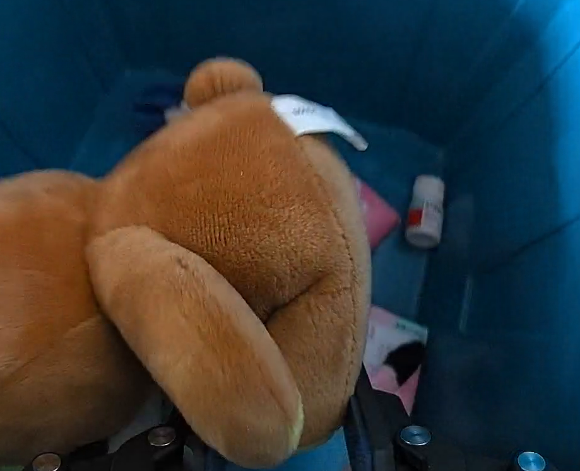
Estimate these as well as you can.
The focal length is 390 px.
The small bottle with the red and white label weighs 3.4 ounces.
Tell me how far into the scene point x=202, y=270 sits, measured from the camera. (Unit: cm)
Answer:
7.2 centimetres.
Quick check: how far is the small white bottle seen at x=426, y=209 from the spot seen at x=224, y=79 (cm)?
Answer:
20.9 centimetres.
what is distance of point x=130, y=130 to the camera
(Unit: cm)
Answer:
31.4 centimetres.
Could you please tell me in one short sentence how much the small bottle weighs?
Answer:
The small bottle weighs 3.4 ounces.
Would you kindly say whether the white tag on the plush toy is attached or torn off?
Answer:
Still attached
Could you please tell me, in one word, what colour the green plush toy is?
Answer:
Brown
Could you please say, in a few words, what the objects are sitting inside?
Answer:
A blue bin
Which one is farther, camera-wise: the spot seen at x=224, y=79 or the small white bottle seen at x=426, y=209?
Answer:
The small white bottle.
